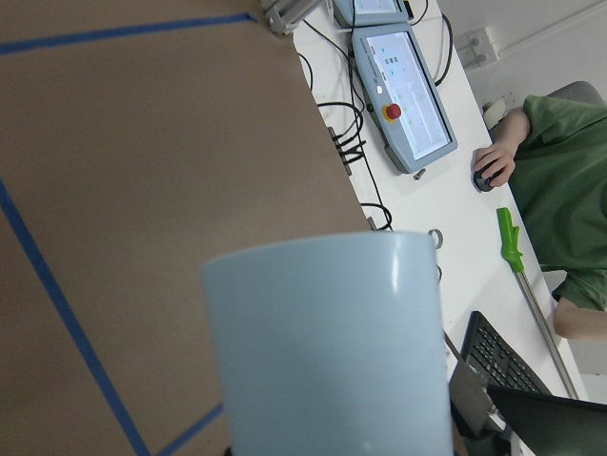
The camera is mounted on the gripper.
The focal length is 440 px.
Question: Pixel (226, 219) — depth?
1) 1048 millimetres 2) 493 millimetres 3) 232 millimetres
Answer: 2

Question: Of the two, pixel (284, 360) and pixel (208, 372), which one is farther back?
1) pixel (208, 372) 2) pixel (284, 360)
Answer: 1

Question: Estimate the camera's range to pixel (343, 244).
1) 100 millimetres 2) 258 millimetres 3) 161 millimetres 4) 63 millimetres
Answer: 1

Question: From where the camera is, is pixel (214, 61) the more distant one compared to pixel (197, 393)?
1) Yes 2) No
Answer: 1

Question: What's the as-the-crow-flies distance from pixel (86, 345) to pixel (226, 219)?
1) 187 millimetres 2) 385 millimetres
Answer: 1

